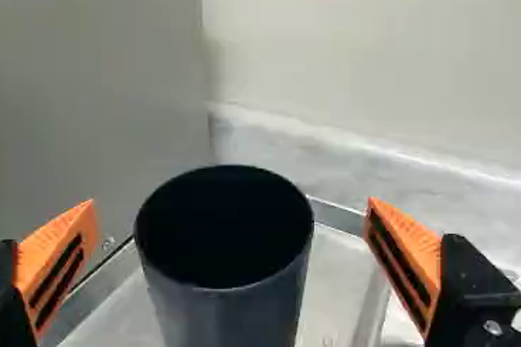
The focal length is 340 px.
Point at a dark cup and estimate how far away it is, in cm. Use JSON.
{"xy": [225, 230], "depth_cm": 21.8}
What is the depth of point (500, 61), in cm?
30.1
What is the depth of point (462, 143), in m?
0.34
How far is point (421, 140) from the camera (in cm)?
36.5
